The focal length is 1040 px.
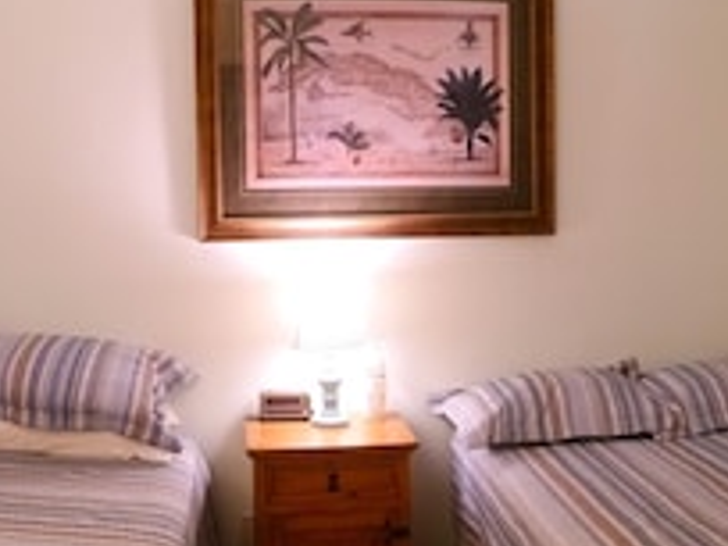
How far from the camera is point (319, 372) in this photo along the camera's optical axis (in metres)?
2.96

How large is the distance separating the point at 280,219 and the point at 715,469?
54.8 inches

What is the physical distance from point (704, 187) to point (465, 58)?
885mm

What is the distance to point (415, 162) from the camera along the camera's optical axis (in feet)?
10.3

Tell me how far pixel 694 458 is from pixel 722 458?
70mm

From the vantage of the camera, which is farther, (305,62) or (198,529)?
(305,62)

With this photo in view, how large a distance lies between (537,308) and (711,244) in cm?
62

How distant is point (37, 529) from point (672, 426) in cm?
176

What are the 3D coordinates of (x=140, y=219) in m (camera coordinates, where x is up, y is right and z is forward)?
(0.15, -0.66, 3.09)

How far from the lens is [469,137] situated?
317cm

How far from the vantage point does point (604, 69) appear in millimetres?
3297

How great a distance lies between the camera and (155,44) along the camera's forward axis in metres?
3.09

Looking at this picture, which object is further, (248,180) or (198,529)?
(248,180)

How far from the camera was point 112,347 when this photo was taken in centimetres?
287

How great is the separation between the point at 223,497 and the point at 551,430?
3.35 feet

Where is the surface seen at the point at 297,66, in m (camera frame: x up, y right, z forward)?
(0.59, -0.19, 3.09)

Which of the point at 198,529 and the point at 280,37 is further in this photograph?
the point at 280,37

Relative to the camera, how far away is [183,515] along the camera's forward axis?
2289 mm

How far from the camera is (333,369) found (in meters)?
2.96

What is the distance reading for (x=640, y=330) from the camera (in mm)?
3328

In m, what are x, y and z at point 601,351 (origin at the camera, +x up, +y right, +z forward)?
(-0.26, 0.75, 3.30)
